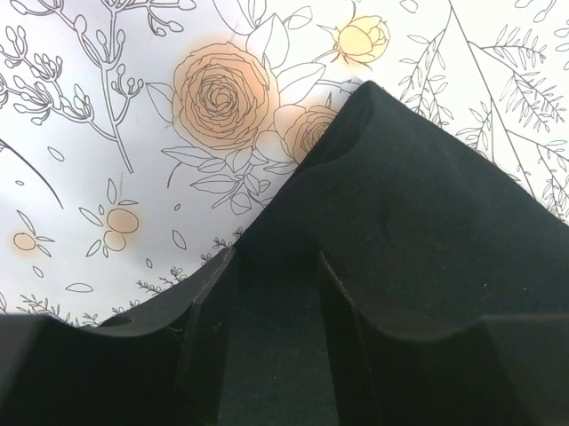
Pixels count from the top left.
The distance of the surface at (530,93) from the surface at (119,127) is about 16 cm.
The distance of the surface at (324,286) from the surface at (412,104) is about 8 cm.
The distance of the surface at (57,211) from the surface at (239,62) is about 9 cm.
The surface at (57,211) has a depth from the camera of 14 cm.
